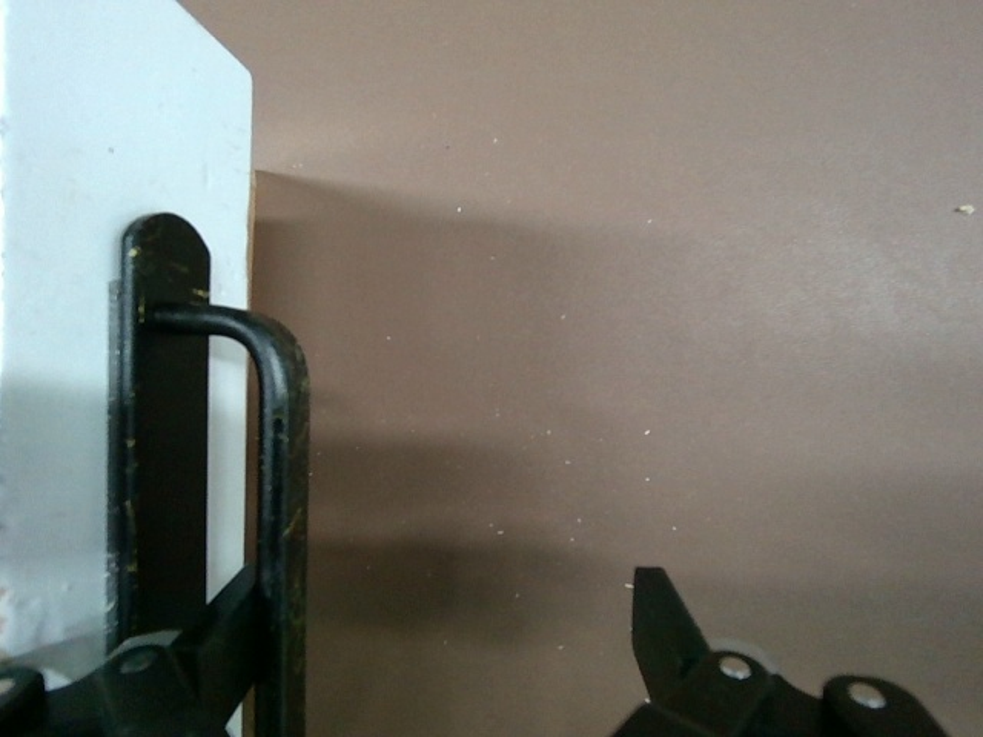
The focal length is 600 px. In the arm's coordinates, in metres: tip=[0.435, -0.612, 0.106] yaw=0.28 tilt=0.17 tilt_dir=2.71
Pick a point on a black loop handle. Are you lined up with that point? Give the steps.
Black loop handle: pixel (280, 508)
Going straight down, the gripper lands at: (507, 513)
Offset right in the picture ≈ -0.030 m
Offset up in the picture ≈ 0.033 m
Picture right, in the arm's axes = (cos(yaw), sin(yaw)) = (cos(0.28), sin(0.28)) = (0.961, 0.276)
Picture up, in the arm's axes = (-sin(yaw), cos(yaw)) = (-0.276, 0.961)
Move = offset right · picture right + offset up · picture up = -0.030 · (0.961, 0.276) + 0.033 · (-0.276, 0.961) = (-0.038, 0.023) m
Goal = tip + move = (0.435, -0.612) + (-0.038, 0.023) = (0.397, -0.589) m
Distance to move = √((-0.038)² + 0.023²) = 0.044 m
Lined up (within 0.02 m)? 0.044 ≥ 0.02, so no
